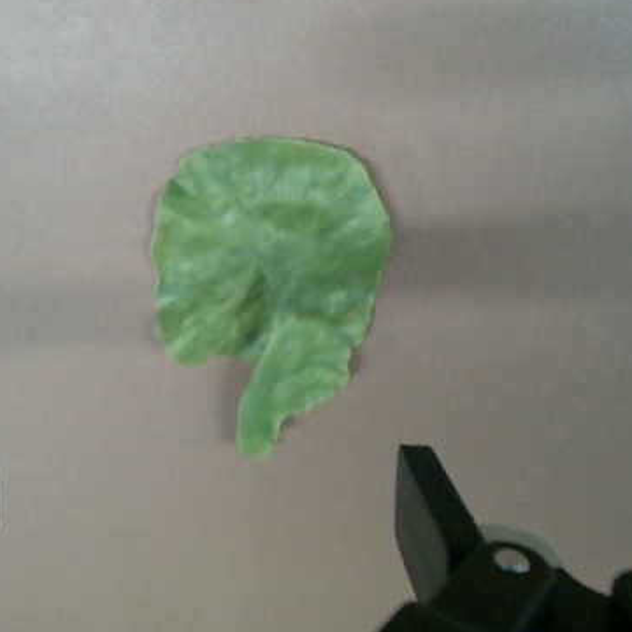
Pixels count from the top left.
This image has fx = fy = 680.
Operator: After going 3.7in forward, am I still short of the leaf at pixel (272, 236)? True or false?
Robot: True.
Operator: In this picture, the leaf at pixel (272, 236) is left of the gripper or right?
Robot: Right.
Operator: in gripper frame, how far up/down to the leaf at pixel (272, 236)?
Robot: 1.8in up.
